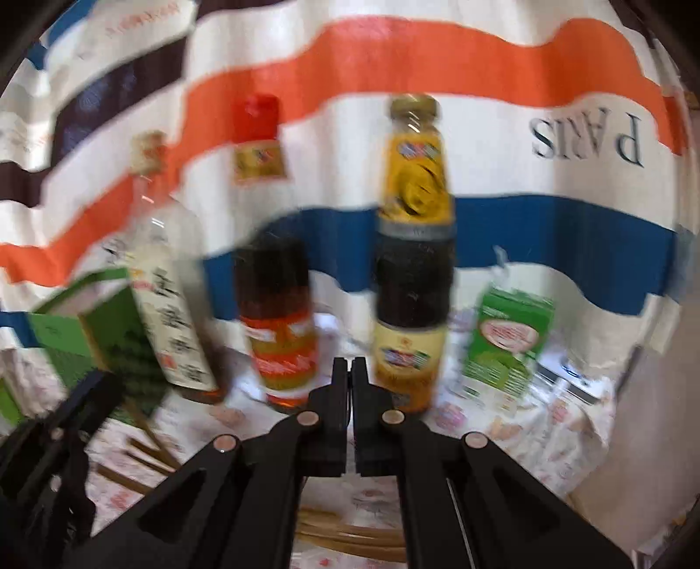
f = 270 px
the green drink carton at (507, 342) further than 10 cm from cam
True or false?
True
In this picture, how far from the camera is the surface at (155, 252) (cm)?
It's about 16 cm away.
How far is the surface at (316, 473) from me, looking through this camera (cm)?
Maybe 7 cm.
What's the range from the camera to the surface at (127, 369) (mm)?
It's about 177 mm away.
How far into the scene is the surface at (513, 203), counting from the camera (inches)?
Estimated at 7 in.
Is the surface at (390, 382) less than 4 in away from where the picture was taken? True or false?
False
